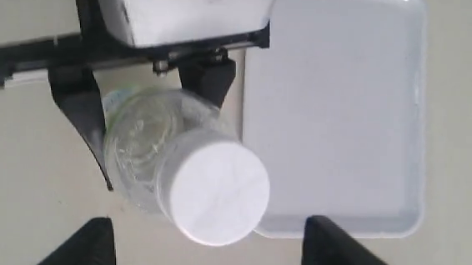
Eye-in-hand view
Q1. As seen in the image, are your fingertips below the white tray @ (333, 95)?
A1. yes

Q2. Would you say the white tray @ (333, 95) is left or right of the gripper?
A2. right

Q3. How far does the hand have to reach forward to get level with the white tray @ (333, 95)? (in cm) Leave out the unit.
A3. 30.4

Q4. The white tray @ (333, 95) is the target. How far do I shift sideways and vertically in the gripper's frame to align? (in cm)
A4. right: 13.2, then down: 3.7

